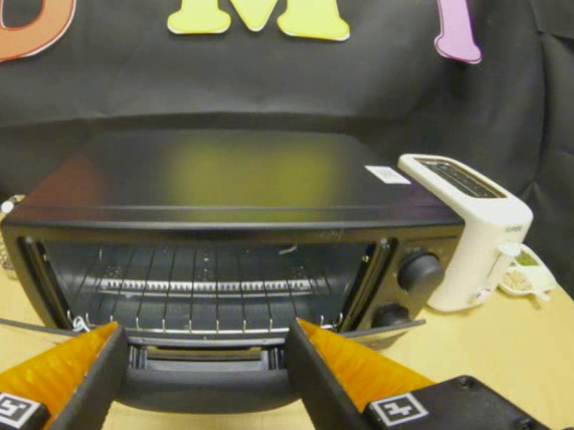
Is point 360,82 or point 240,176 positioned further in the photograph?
point 360,82

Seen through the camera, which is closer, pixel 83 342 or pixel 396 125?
pixel 83 342

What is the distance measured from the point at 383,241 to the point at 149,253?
0.27 metres

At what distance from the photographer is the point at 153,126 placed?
19.71 inches

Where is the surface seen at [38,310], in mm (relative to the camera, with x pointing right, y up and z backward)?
(-197, -96, -195)

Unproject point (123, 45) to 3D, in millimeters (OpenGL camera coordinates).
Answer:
(-263, 340, -429)

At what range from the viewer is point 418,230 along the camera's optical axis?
0.21 meters

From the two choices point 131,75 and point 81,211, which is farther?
point 131,75

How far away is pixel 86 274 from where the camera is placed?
268mm

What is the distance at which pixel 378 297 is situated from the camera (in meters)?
0.24

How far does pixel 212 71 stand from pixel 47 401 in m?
0.56

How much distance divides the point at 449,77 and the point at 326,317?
0.66 meters

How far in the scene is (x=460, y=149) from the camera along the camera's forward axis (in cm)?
71.1

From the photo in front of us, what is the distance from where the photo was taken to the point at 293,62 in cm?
52.5

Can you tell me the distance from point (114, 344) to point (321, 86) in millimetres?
571

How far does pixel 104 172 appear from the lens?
0.755 ft

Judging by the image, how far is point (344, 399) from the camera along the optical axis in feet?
0.28

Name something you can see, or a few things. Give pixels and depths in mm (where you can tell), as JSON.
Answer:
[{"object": "small white cup", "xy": [525, 276]}, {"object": "black toaster oven", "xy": [222, 238], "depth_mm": 183}, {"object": "white pop-up toaster", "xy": [477, 230], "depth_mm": 302}, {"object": "wire rack", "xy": [202, 289]}]
